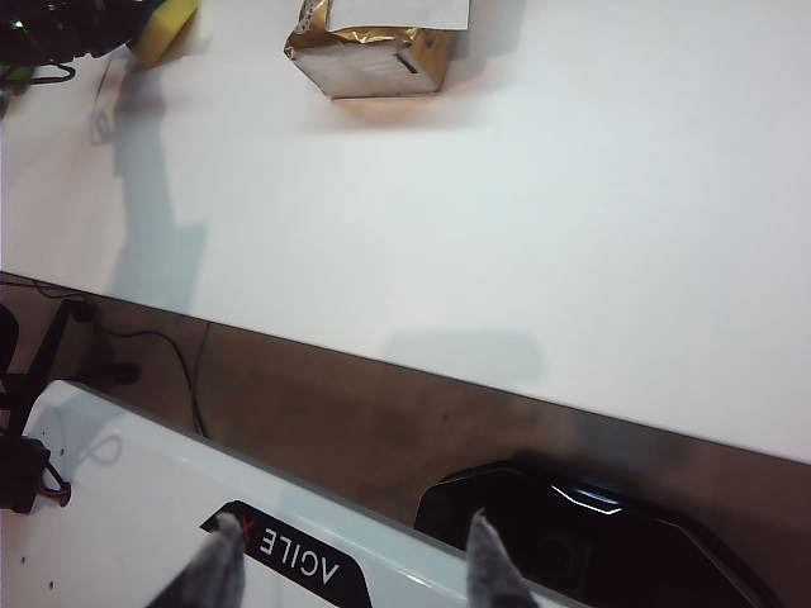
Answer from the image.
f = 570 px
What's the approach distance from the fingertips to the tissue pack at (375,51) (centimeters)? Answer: 30.9
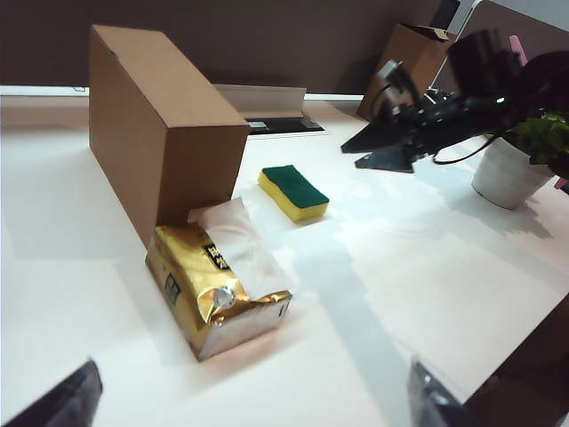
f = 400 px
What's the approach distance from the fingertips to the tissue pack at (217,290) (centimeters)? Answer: 23.6
